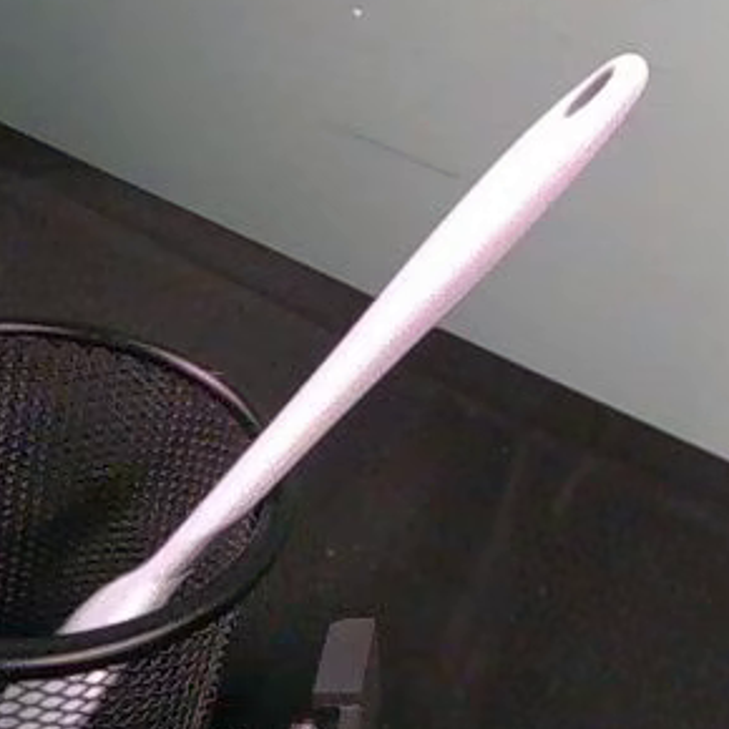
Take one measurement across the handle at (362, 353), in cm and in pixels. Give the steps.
Physical size ≈ 12.1 cm
Edge pixels: (158, 573), (639, 59)
Size in the image = √((639 − 158)² + (573 − 59)²) = 704 px
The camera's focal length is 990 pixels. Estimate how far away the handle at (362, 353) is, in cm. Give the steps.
Depth = focal length × physical size ÷ size in the image = 990 × 12.1 ÷ 704 = 17.0 cm
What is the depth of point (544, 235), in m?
0.756
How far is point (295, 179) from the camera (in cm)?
80.4
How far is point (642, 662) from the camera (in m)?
0.320
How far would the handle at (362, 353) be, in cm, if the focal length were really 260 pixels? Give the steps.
Depth = focal length × physical size ÷ size in the image = 260 × 12.1 ÷ 704 = 4.5 cm
